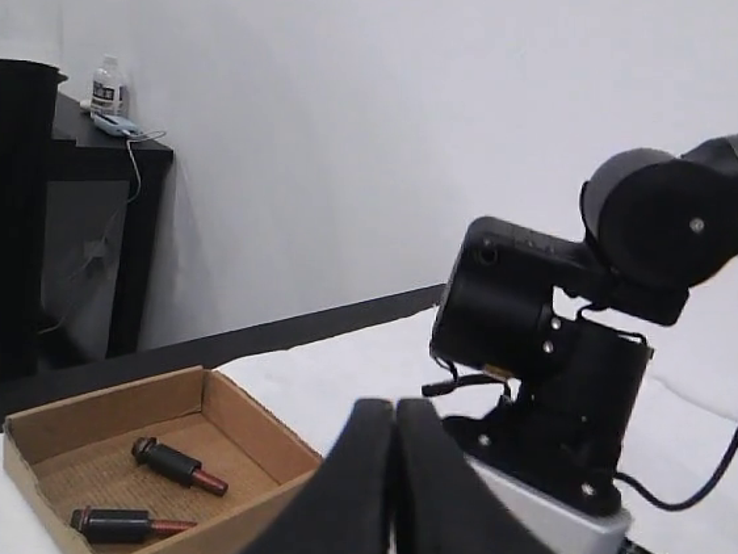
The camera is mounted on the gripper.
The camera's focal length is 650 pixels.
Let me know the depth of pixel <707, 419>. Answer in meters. 0.754 meters.
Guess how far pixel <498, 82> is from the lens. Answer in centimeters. 87.7 centimeters.
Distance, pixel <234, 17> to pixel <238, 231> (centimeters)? 40.6 centimeters.
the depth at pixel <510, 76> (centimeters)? 86.4 centimeters.
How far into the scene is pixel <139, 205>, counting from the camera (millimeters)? 1455 millimeters.
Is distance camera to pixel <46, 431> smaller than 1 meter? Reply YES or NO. YES.
